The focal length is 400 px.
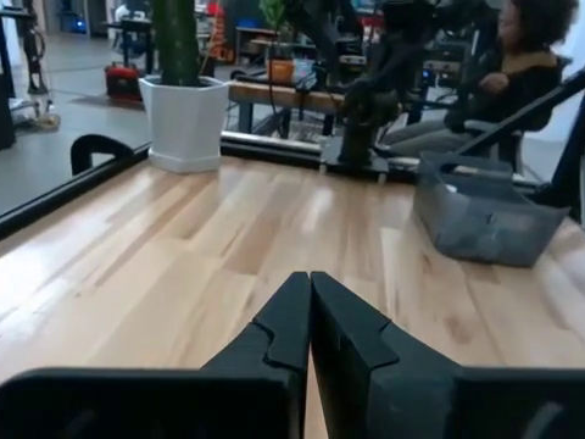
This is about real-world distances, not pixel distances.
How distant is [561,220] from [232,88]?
1.568m

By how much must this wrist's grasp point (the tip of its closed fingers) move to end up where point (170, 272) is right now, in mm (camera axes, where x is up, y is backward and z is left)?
(-34, -289, 132)

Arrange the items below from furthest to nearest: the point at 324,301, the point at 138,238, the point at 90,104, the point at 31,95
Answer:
the point at 90,104 → the point at 31,95 → the point at 138,238 → the point at 324,301

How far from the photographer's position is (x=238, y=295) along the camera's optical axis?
0.378m

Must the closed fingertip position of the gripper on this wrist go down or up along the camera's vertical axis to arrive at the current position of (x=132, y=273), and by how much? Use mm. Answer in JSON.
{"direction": "down", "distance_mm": 34}

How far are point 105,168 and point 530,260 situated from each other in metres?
0.600

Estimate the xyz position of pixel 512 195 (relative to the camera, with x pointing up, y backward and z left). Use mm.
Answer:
(36, -608, -334)

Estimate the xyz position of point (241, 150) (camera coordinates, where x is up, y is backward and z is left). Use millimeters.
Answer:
(135, -774, 100)

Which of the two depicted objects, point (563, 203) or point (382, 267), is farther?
point (563, 203)

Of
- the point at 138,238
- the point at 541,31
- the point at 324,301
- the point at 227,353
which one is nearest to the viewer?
the point at 227,353

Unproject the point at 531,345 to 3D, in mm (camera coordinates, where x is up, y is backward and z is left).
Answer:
(-115, -363, -218)

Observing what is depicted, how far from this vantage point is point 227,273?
0.411m

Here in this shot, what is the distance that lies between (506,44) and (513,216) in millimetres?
267

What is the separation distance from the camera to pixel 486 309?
0.406m

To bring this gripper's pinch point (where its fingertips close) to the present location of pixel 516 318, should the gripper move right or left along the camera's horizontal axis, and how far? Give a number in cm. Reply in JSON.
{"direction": "right", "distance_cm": 21.6}

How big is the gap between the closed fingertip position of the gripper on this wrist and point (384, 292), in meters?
0.322

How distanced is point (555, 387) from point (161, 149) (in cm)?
67.4

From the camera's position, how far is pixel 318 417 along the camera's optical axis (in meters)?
0.267

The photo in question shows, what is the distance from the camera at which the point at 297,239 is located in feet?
1.632

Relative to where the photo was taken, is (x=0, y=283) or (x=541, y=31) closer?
(x=0, y=283)

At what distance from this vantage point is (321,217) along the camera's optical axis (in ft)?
1.848

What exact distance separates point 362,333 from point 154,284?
34.4cm

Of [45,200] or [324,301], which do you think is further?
[45,200]

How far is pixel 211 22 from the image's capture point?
478.5 cm

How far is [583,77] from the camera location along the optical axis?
0.630 meters

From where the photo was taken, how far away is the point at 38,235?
430 mm

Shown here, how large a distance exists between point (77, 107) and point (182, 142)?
16.114 ft
